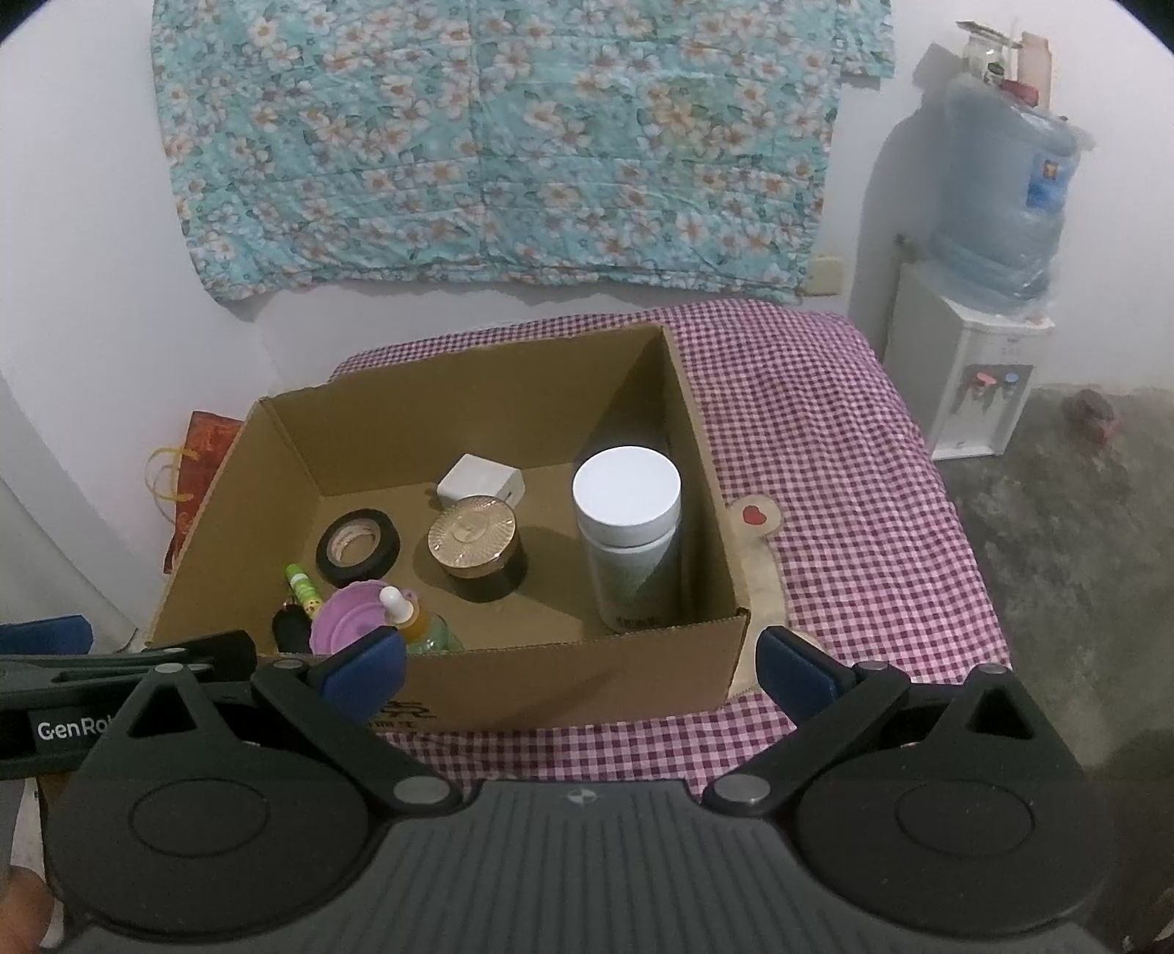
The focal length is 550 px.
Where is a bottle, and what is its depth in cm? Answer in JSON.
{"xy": [625, 492], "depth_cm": 25.0}
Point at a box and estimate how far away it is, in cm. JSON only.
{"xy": [373, 439], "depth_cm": 39.3}
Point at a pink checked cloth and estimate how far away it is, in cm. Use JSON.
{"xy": [808, 425], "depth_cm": 41.1}
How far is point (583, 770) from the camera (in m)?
0.265
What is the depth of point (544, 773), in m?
0.266
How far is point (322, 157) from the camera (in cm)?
75.3
